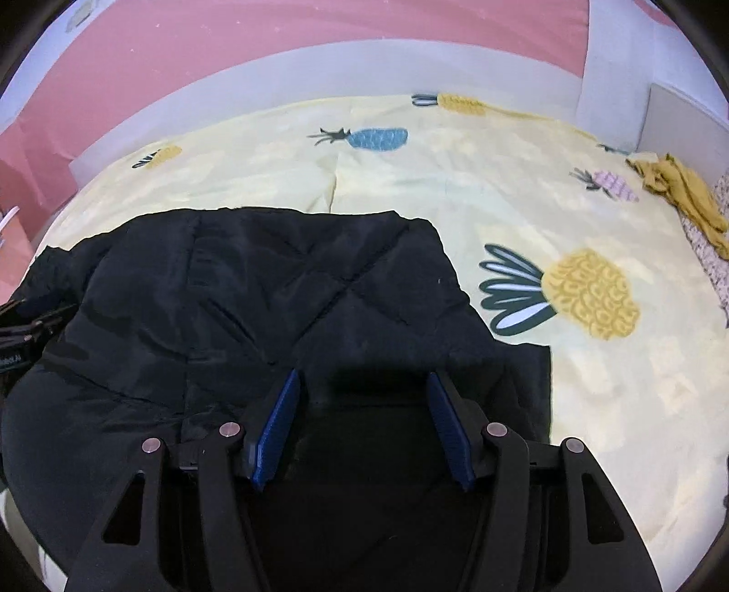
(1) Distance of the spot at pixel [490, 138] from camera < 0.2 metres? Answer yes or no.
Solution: no
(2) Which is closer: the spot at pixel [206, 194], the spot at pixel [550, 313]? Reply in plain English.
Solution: Going with the spot at pixel [550, 313].
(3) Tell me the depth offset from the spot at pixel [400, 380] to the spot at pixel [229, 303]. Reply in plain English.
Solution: That's about 0.025 metres.
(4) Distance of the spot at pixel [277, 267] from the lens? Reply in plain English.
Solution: The depth is 0.154 metres.
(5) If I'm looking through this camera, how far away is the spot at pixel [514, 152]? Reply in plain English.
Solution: About 0.366 metres from the camera.
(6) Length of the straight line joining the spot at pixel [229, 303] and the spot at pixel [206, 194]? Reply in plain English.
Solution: Looks like 0.304 metres.
